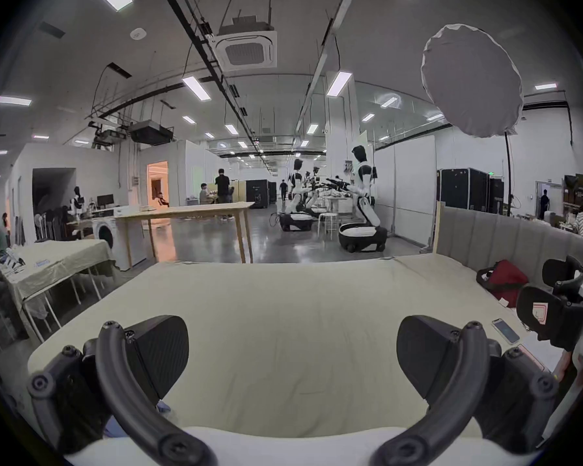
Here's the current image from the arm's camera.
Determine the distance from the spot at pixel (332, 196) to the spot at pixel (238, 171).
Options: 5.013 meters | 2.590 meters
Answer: 5.013 meters
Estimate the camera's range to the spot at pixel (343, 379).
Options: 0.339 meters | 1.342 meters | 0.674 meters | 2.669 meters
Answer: 0.339 meters
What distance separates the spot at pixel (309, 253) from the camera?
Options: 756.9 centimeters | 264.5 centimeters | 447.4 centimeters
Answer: 264.5 centimeters
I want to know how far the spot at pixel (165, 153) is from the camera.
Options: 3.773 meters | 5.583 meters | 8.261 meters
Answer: 5.583 meters
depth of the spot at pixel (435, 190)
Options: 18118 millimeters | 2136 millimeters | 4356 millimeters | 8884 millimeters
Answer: 2136 millimeters
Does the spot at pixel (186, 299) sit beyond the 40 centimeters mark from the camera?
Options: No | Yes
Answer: Yes
